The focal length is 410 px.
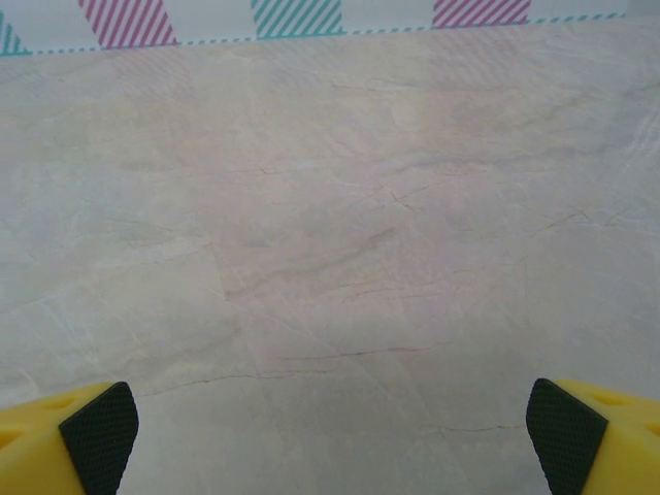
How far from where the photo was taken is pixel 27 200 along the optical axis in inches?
10.52

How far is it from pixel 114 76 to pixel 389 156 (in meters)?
0.28

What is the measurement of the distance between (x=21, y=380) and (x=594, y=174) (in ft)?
1.05

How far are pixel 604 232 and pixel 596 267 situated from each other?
2.5 cm

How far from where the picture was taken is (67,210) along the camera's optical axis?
257 millimetres

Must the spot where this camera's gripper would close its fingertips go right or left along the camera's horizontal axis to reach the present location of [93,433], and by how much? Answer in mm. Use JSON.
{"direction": "left", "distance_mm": 47}

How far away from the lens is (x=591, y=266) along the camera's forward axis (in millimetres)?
196

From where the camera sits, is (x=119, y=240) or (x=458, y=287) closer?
(x=458, y=287)

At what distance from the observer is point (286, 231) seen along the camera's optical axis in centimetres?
22.8

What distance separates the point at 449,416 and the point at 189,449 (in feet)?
0.34

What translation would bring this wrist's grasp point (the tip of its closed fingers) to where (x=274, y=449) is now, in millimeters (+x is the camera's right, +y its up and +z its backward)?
(-21, -43, -64)

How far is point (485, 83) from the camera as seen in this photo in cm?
30.5

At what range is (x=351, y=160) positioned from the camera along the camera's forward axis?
0.26 m

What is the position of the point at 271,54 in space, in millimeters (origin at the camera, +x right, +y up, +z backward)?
(-49, 178, -367)

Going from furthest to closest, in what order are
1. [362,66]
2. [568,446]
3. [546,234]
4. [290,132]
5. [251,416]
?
[362,66]
[290,132]
[546,234]
[251,416]
[568,446]

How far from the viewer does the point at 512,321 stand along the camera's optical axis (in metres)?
0.18

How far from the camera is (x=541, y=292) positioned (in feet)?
0.62

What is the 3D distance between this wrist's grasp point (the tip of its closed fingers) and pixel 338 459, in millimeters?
75

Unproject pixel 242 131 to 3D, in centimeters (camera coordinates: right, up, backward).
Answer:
(-6.0, 8.5, -29.4)

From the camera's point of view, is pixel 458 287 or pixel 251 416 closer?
pixel 251 416

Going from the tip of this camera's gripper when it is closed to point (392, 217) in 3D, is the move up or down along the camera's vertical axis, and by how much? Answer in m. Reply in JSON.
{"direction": "up", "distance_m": 0.053}

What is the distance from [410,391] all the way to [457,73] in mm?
258

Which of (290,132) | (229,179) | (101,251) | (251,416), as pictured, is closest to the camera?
(251,416)

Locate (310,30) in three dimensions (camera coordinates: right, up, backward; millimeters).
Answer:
(-14, 213, -393)

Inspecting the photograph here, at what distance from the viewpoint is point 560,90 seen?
290 millimetres

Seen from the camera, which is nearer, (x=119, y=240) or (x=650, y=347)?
(x=650, y=347)

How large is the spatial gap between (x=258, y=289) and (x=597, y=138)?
0.23 meters
